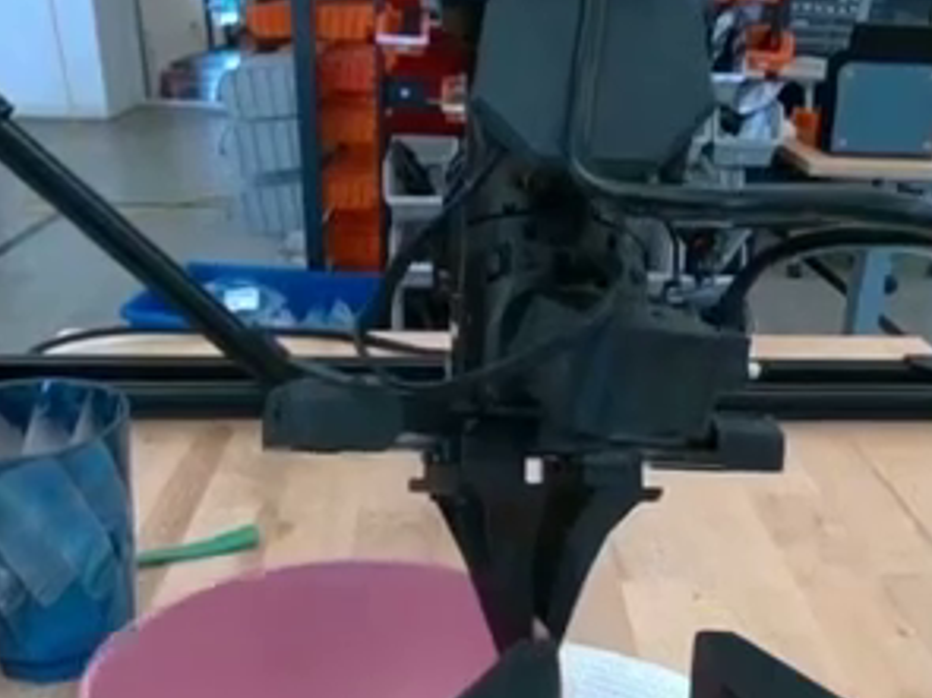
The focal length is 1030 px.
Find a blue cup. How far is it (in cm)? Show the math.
Position in the image: (17, 427)
Endpoints: (13, 384), (27, 681)
Apparent size = √((27 - 13)² + (681 - 384)²) = 297 px
Physical size ≈ 13.4 cm
Depth = focal length × physical size / apparent size = 1030 × 13.4 / 297 = 46.5 cm
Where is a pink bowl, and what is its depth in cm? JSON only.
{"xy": [270, 686], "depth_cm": 39.1}
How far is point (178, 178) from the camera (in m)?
4.119
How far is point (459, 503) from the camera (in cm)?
35.0
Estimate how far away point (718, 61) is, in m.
2.090
